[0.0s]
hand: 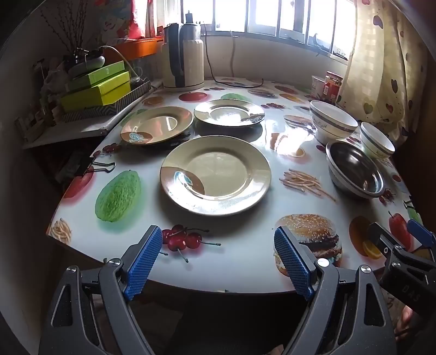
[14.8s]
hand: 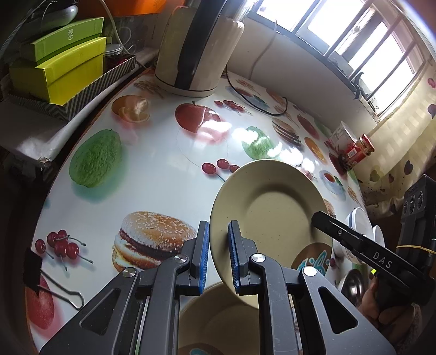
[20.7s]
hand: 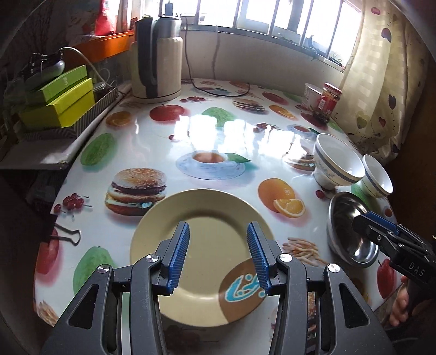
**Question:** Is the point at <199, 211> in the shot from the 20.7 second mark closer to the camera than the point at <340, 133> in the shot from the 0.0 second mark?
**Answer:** Yep

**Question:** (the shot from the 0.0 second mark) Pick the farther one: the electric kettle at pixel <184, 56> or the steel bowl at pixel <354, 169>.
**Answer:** The electric kettle

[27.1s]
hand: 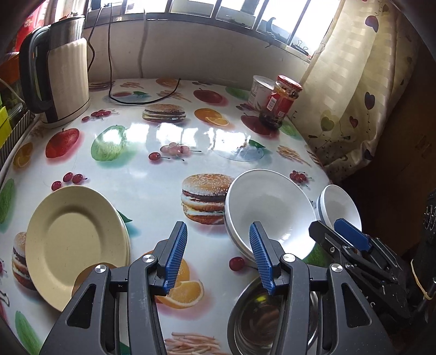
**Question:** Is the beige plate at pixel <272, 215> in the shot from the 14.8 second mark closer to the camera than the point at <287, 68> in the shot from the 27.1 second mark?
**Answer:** Yep

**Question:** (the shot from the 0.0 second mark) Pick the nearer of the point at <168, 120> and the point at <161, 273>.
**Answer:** The point at <161, 273>

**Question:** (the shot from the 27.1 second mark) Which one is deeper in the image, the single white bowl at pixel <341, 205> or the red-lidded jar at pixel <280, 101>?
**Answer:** The red-lidded jar

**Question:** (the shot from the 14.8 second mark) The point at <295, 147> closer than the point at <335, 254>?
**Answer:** Nope

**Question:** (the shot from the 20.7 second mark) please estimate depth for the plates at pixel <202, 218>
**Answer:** 7.3 inches

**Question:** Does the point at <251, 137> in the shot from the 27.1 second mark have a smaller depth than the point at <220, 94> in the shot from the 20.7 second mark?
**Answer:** Yep

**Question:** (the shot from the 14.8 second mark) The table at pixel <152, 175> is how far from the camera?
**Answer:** 7.7 inches

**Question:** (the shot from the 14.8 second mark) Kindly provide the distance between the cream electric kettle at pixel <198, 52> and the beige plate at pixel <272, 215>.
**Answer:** 10.6 inches

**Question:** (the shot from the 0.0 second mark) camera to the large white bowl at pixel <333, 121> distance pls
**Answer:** 9.0 inches

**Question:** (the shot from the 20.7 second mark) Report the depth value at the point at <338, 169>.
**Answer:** 7.9 inches

